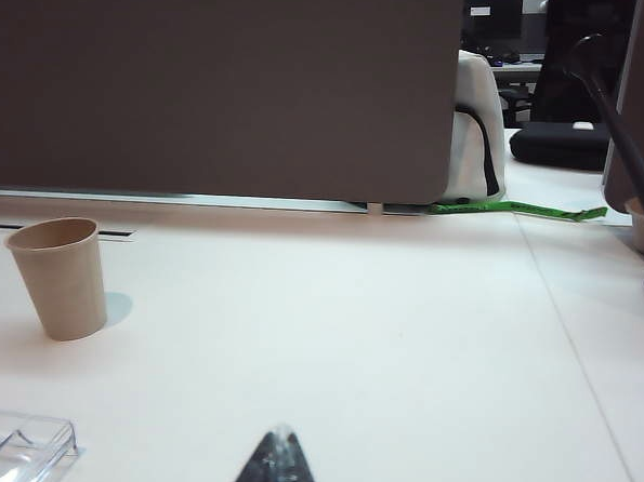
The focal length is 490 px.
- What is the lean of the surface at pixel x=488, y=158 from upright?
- 14 degrees
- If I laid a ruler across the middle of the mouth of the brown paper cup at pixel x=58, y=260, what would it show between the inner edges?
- 7 centimeters
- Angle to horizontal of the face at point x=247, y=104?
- 89 degrees
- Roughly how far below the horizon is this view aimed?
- 23 degrees
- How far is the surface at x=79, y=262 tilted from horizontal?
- 82 degrees
